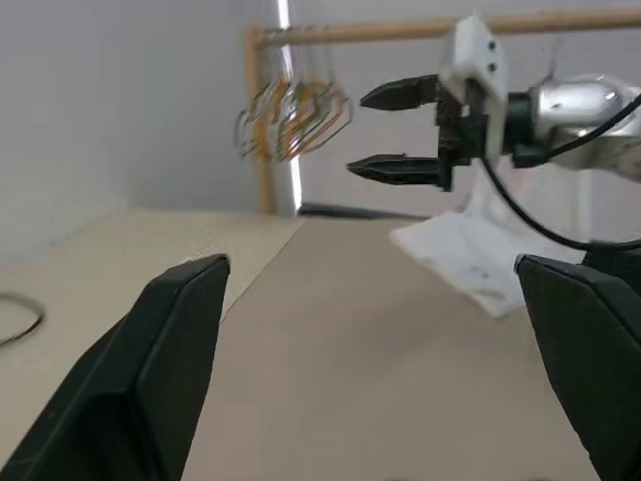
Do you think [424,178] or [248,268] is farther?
[248,268]

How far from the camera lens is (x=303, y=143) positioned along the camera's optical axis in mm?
732

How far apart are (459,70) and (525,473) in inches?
10.87

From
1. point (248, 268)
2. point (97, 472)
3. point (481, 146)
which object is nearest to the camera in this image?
point (97, 472)

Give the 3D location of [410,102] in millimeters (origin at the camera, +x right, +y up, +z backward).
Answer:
(72, 111, -346)

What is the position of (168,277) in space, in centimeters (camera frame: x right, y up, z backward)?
(-2.9, -0.7, -8.2)

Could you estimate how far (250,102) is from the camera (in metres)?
0.748

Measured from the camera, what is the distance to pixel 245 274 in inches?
24.23

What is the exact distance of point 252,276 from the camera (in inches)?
23.89

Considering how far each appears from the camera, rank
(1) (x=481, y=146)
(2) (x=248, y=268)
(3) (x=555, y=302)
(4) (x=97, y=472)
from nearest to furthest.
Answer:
(4) (x=97, y=472), (3) (x=555, y=302), (1) (x=481, y=146), (2) (x=248, y=268)

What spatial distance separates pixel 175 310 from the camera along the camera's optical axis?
73 mm

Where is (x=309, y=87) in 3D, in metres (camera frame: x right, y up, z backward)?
(-0.019, 0.270, -0.771)

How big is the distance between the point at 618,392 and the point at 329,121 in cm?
78.8

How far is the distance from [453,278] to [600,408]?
50.7 centimetres

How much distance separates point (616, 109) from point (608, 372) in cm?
30.2

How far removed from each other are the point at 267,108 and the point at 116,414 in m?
0.716

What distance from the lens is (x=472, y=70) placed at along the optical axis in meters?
0.278

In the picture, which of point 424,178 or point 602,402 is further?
point 424,178

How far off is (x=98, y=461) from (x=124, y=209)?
2.815 ft

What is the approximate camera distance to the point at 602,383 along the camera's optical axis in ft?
0.237

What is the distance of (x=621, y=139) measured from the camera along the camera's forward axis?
30.1 centimetres

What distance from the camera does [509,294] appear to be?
514 mm
